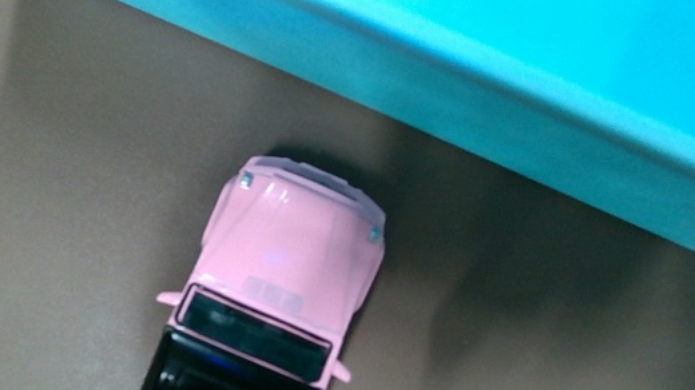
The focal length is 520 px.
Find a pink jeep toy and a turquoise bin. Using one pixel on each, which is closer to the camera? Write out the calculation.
Pink jeep toy: at (278, 285), depth ≈ 13.9 cm
Turquoise bin: at (548, 44), depth ≈ 16.8 cm
Compare the depths: 13.9 < 16.8
Answer: pink jeep toy
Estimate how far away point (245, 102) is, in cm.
17.1
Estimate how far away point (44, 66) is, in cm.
17.2
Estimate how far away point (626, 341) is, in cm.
17.5
